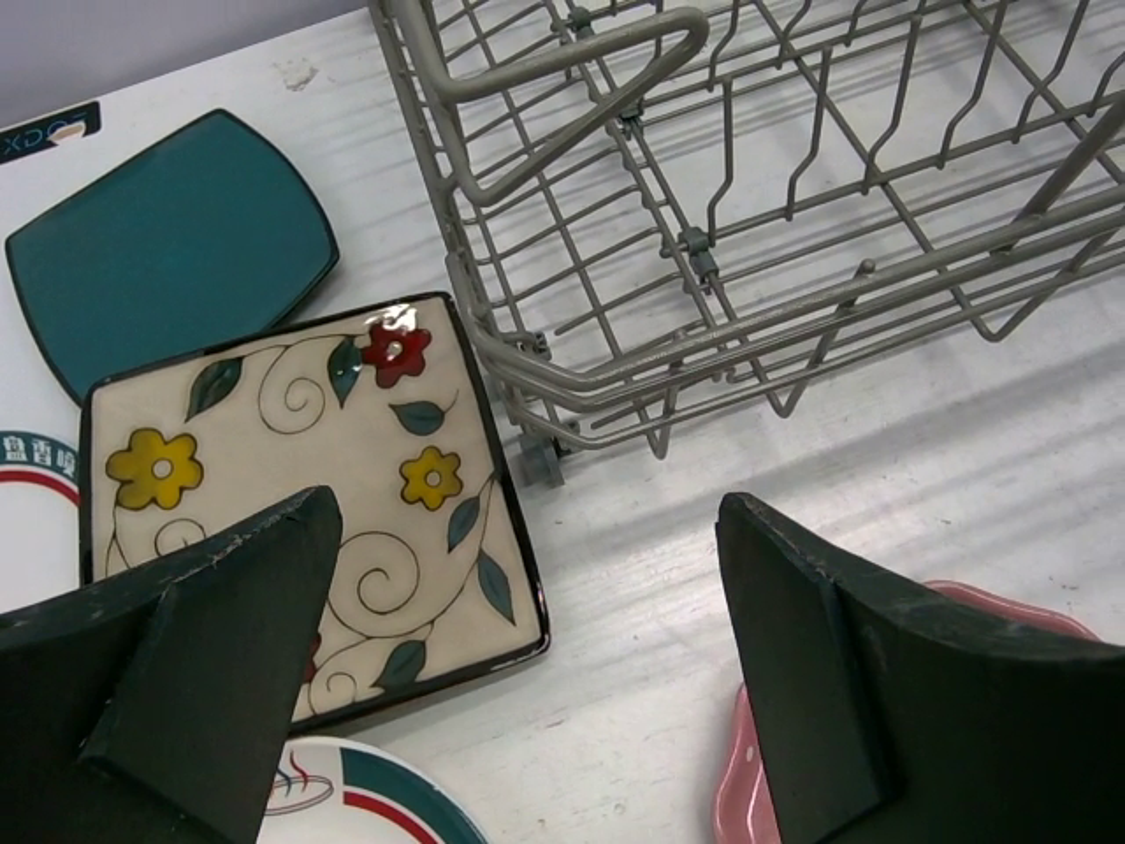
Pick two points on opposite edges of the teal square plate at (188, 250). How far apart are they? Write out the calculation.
Physical span ≈ 18.6 cm
Edge pixels: (36, 340), (303, 181)
Apparent span = √((303 − 36)² + (340 − 181)²) = 311 px
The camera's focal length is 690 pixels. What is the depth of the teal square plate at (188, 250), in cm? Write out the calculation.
Distance from the camera = focal length × physical span / apparent span = 690 × 18.6 / 311 = 41.3 cm
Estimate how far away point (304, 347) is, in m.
0.385
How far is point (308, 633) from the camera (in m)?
0.133
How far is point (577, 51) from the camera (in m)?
0.149
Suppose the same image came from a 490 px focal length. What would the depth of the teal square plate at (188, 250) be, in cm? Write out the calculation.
Distance from the camera = focal length × physical span / apparent span = 490 × 18.6 / 311 = 29.3 cm
